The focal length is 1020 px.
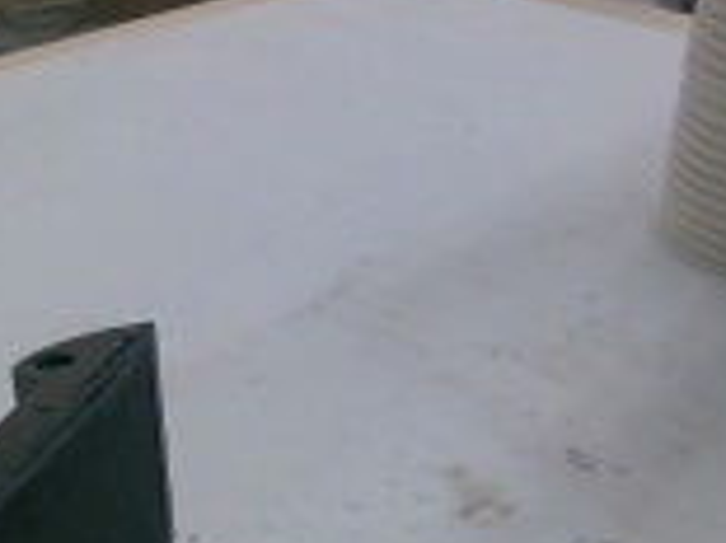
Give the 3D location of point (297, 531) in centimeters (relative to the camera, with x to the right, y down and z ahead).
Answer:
(-1.5, 5.9, 22.6)

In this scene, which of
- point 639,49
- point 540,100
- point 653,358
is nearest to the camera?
point 653,358

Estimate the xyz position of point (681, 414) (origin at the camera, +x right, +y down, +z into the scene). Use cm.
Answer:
(8.6, 3.8, 26.5)

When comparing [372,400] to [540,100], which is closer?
[372,400]

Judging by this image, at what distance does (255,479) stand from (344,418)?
0.03 meters

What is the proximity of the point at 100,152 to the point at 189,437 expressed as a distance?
0.19 metres

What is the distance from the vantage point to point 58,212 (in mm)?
364

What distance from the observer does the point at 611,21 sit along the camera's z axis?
611 mm

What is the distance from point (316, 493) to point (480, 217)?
158mm

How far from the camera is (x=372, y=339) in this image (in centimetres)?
29.5

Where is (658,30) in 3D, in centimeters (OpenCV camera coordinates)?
(17.2, -13.9, 59.6)

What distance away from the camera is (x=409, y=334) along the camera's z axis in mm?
299

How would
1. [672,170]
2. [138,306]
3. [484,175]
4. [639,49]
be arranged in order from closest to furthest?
[138,306]
[672,170]
[484,175]
[639,49]

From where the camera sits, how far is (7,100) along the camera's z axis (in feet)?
1.51

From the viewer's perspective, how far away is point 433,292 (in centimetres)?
32.0

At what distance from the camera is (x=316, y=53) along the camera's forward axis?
53.2cm

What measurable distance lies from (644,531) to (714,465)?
0.03 meters

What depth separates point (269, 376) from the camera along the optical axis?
0.915 ft

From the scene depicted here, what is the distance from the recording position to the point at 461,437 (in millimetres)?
256

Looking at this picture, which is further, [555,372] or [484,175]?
[484,175]

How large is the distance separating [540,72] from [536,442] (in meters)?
0.30

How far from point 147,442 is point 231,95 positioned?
1.266 ft
